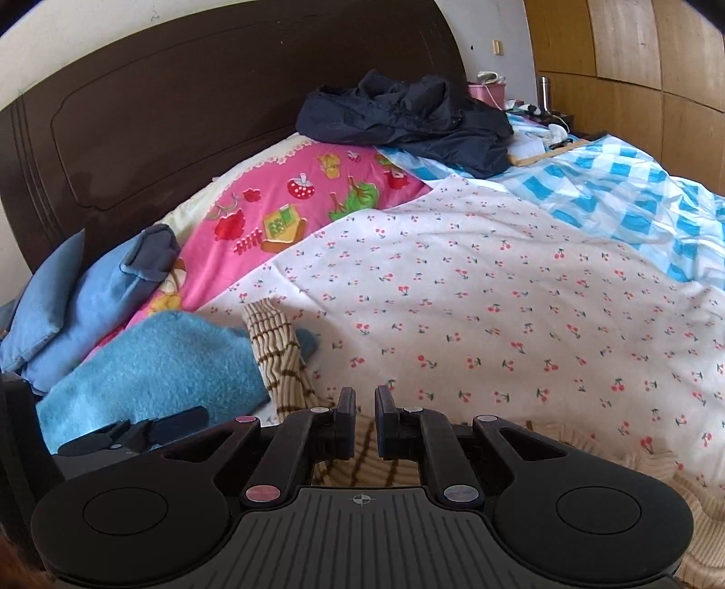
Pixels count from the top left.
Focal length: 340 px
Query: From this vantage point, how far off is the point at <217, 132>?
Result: I'd say 69 cm.
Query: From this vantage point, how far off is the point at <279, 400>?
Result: I'd say 26 cm.
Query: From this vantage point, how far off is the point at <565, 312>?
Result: I'd say 32 cm.
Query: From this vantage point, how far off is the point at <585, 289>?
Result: I'd say 34 cm.
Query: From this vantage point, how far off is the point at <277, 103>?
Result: I'd say 75 cm.
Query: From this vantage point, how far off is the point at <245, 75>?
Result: I'd say 67 cm.
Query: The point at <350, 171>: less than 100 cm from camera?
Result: yes
